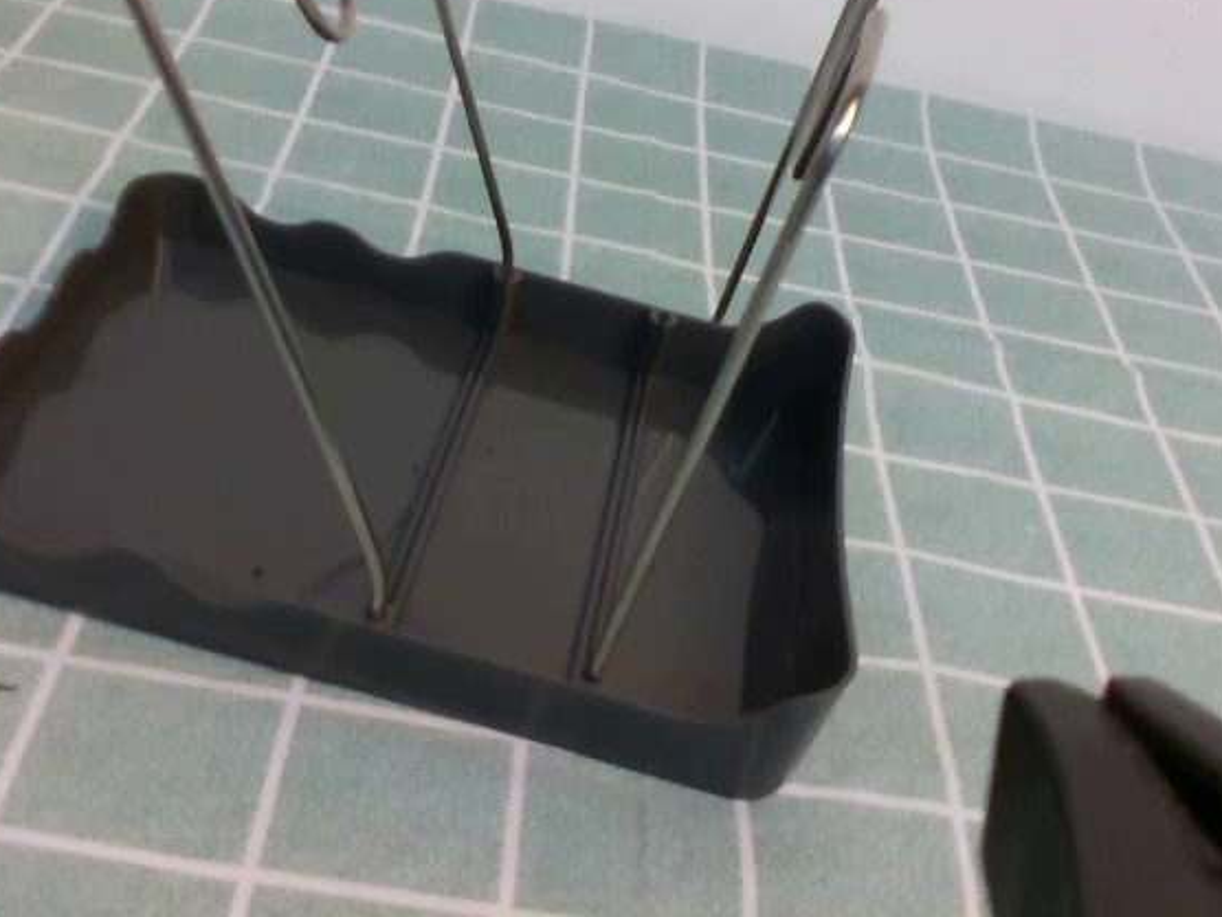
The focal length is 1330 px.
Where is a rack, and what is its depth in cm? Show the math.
Location: (126, 456)
Opposite edges: (62, 272), (850, 336)
Size in pixels = sqrt((850 - 62)^2 + (336 - 272)^2) = 791 px
Actual size ≈ 22.3 cm
Depth = focal length * actual size / size in pixels = 1330 * 22.3 / 791 = 37.5 cm
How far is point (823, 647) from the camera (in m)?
0.315
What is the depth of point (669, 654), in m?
0.339
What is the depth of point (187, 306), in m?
0.394
